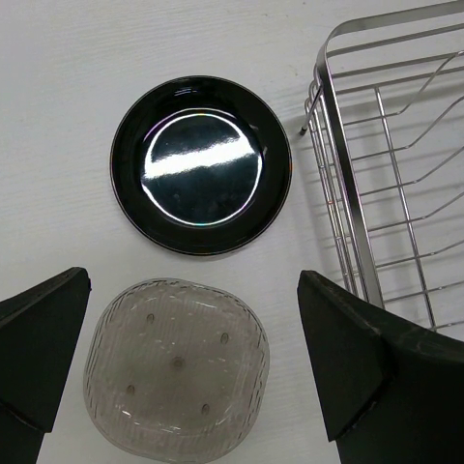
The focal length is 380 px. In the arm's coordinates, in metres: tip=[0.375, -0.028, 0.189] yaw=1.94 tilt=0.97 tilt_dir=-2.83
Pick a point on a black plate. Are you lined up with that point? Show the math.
Black plate: pixel (202, 157)
Going straight down, the gripper lands at: (183, 272)
Gap right in the picture ≈ 0.014 m
Gap up in the picture ≈ 0.098 m
Picture right, in the arm's axes = (cos(yaw), sin(yaw)) = (cos(1.94), sin(1.94)) = (-0.361, 0.933)
Picture up, in the arm's axes = (-sin(yaw), cos(yaw)) = (-0.933, -0.361)
Move = gap right * picture right + gap up * picture up = 0.014 * (-0.361, 0.933) + 0.098 * (-0.933, -0.361) = (-0.096, -0.022) m
Target = tip + move = (0.375, -0.028) + (-0.096, -0.022) = (0.279, -0.050) m
Distance to move = sqrt((-0.096)^2 + (-0.022)^2) = 0.098 m
Lined up (within 0.02 m)? 0.098 >= 0.02, so no
